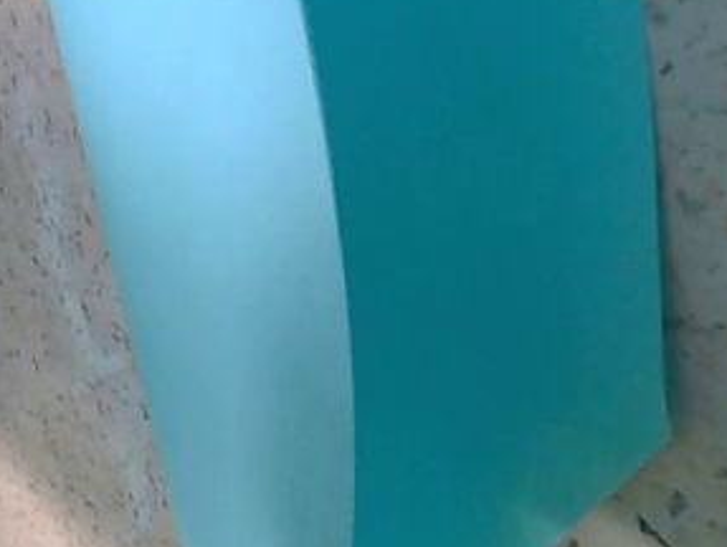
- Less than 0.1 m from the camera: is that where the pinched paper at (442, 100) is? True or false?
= true
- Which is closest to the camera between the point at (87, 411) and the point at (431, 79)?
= point at (431, 79)
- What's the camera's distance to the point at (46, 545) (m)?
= 0.292
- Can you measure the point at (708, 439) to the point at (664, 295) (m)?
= 0.014
